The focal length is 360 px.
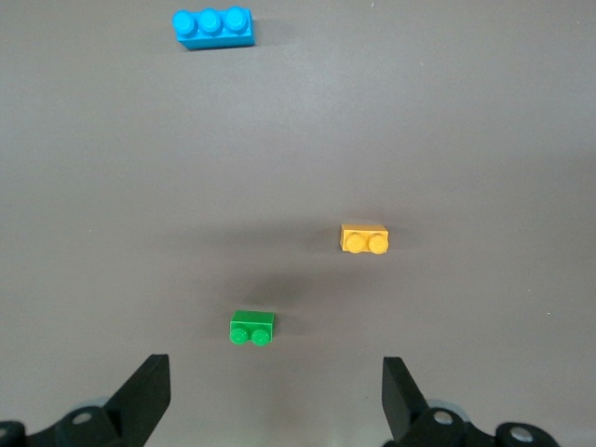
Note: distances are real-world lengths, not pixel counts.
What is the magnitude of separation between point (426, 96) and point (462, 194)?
150mm

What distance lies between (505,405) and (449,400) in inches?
3.80

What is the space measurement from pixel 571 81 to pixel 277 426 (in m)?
0.693

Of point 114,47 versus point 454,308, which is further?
point 454,308

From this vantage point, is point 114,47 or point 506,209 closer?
point 114,47

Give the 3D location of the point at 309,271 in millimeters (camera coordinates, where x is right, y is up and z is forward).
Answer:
(13, -67, 551)

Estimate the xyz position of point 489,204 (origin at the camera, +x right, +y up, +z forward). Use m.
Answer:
(0.278, 0.034, 0.529)

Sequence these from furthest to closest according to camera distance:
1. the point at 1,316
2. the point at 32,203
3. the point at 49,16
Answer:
1. the point at 1,316
2. the point at 32,203
3. the point at 49,16

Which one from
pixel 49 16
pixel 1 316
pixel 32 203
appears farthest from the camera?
pixel 1 316

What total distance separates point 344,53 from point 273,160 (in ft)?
0.566

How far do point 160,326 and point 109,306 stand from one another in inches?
3.34

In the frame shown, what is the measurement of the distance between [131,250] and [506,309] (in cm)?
58.8

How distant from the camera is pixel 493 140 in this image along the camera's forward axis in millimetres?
509

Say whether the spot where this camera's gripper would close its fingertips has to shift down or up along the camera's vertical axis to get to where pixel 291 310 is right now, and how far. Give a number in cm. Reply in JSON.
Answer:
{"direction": "down", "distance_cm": 6.8}

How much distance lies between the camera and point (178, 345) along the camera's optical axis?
1.899ft

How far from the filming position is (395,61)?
486 millimetres

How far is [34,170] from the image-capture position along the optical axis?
51.7 cm

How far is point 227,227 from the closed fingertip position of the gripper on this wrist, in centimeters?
39.0

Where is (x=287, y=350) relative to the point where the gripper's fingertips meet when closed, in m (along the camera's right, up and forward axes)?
(-0.012, -0.136, 0.417)

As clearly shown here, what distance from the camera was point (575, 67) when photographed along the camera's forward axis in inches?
19.23

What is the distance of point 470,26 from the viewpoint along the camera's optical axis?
47.7 cm

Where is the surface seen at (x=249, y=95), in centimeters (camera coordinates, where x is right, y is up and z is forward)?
(-7.1, 18.2, 49.5)

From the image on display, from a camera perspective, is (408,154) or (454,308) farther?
(454,308)

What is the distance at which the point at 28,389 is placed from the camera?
59.6cm

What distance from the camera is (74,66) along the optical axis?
19.13 inches

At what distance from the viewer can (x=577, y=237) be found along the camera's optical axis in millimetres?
540

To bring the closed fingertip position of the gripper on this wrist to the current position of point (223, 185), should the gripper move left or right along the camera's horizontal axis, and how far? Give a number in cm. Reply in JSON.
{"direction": "left", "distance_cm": 10.1}
